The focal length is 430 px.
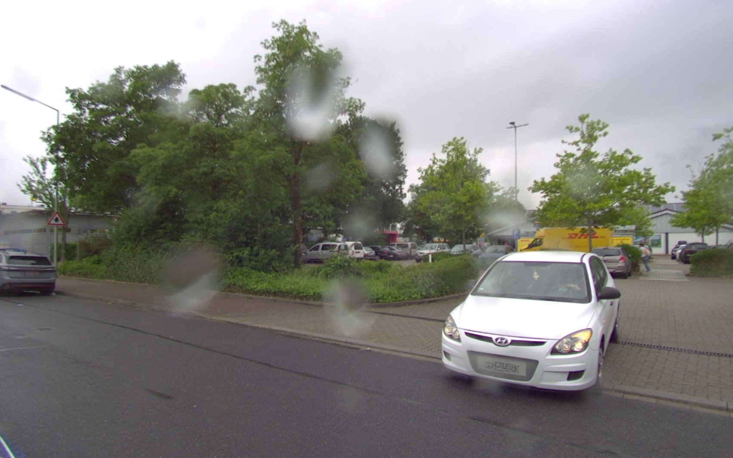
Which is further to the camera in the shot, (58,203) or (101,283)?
(58,203)

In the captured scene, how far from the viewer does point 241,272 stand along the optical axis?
13722 millimetres

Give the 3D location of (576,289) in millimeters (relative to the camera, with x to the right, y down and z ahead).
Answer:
(2928, 823, 6102)

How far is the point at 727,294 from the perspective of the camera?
13.0 m

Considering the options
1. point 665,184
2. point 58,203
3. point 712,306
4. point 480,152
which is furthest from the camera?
point 58,203

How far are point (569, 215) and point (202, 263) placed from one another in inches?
733

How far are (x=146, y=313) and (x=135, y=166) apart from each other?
1033 cm

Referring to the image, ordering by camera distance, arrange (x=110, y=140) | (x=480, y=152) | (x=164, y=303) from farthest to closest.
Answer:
(x=480, y=152) → (x=110, y=140) → (x=164, y=303)

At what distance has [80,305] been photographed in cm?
1216

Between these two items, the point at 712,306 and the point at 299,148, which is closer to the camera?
the point at 712,306

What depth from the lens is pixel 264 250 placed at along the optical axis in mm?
13520

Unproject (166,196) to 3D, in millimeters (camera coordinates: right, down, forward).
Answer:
(-7306, -1147, 15325)

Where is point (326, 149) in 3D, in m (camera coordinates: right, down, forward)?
(-1.37, -2.62, 14.64)

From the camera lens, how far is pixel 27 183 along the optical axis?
34.3 metres

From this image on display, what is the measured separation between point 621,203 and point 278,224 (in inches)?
811

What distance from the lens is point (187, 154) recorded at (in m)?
16.0

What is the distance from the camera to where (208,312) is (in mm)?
10486

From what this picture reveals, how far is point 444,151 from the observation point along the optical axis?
31.2m

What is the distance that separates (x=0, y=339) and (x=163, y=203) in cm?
888

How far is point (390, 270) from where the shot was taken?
1183 centimetres

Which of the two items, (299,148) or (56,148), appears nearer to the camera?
(299,148)

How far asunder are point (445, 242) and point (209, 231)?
2051 inches

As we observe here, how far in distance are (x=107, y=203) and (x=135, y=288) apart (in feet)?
39.9
